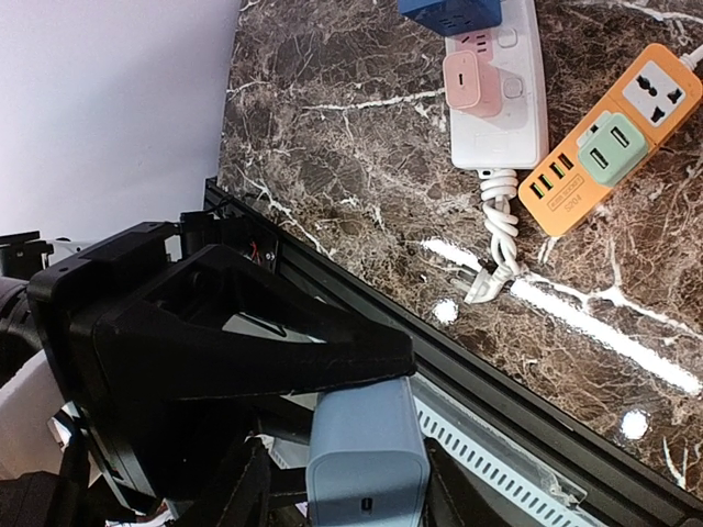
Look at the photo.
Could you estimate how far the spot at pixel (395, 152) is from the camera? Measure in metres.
Its depth is about 0.376 m.
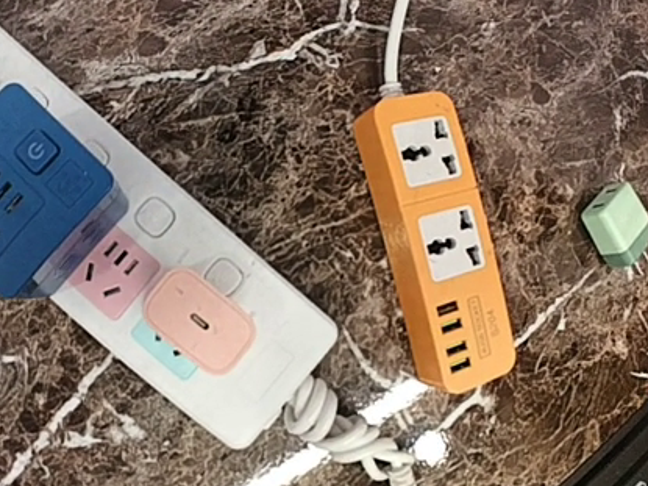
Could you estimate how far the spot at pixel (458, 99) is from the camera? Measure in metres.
Its depth is about 0.317 m.
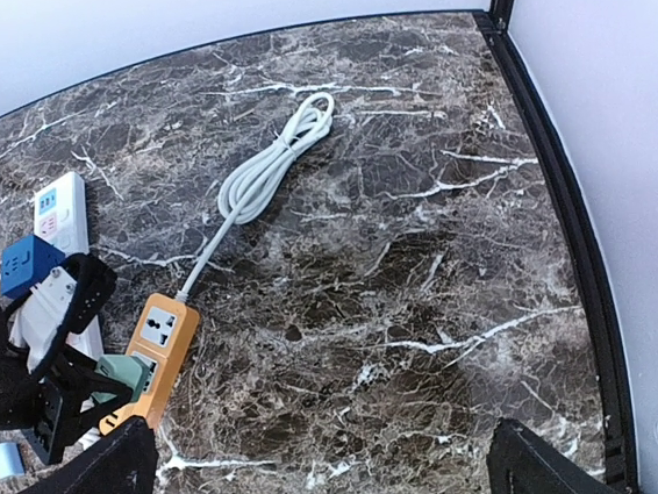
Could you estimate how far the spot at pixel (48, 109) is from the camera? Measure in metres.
Its depth is about 0.582 m.
